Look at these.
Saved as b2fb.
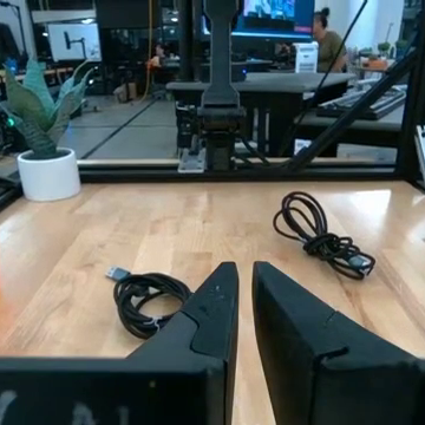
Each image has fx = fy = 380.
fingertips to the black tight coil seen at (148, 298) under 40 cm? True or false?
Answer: true
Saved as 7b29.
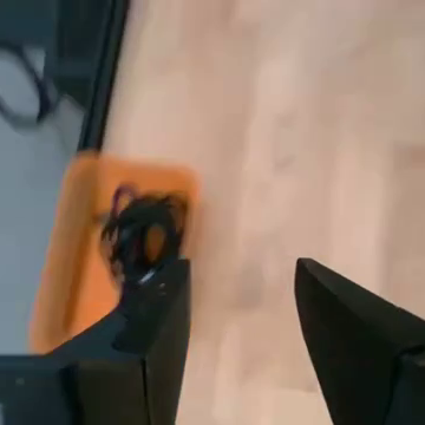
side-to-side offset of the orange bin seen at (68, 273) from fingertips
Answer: 14.7 cm to the left
